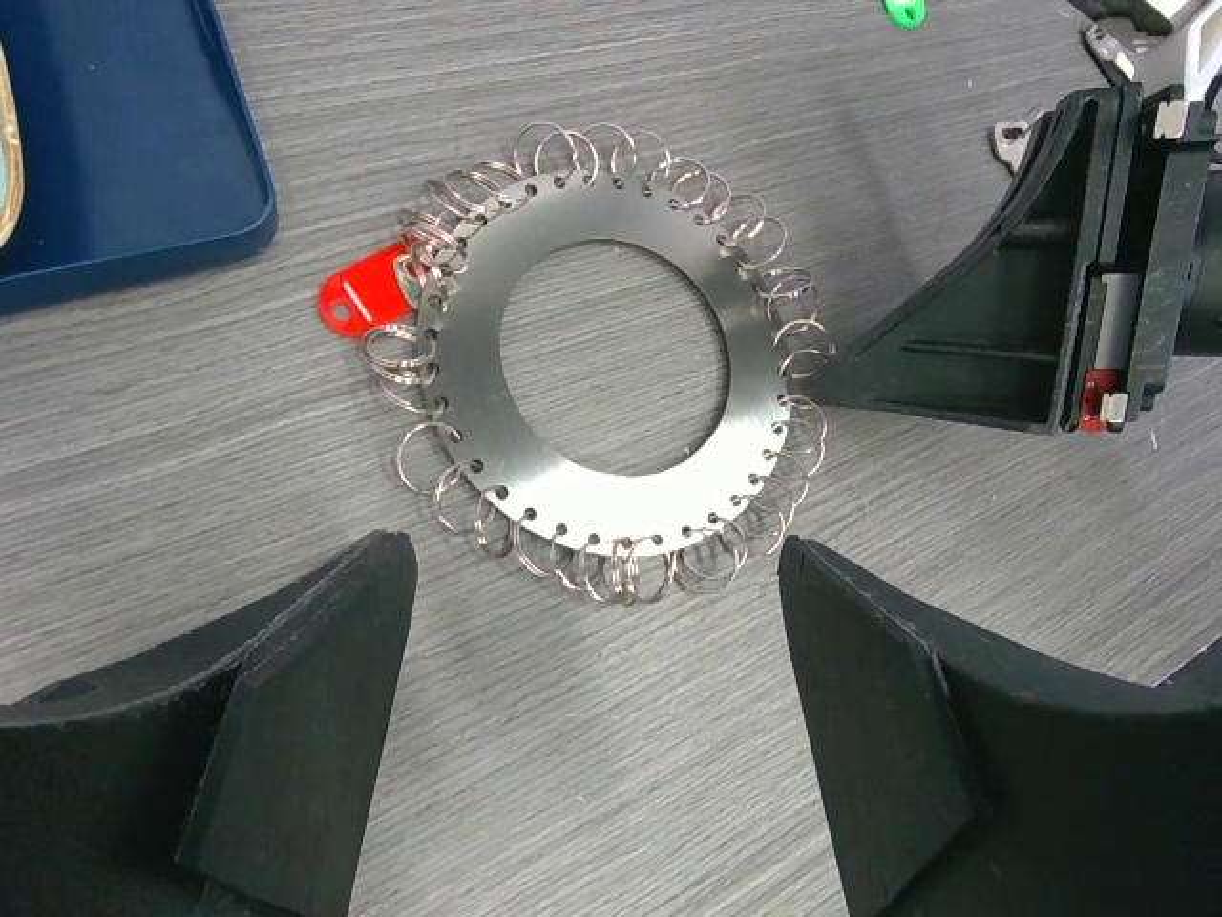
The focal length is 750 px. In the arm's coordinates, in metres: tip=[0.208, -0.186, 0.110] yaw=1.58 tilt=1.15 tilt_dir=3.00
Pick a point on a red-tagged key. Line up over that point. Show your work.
Red-tagged key: at (363, 297)
Spot straight below the gripper: (497, 590)
Offset right in the picture ≈ -0.047 m
Offset up in the picture ≈ 0.089 m
Picture right, in the arm's axes = (cos(yaw), sin(yaw)) = (cos(1.58), sin(1.58)) = (-0.009, 1.000)
Picture up, in the arm's axes = (-sin(yaw), cos(yaw)) = (-1.000, -0.009)
Move = offset right × picture right + offset up × picture up = -0.047 × (-0.009, 1.000) + 0.089 × (-1.000, -0.009) = (-0.089, -0.048) m
Goal = tip + move = (0.208, -0.186) + (-0.089, -0.048) = (0.119, -0.234) m
Length of the move = √((-0.089)² + (-0.048)²) = 0.101 m
Lined up before moving (within 0.02 m)? 0.101 ≥ 0.02, so no
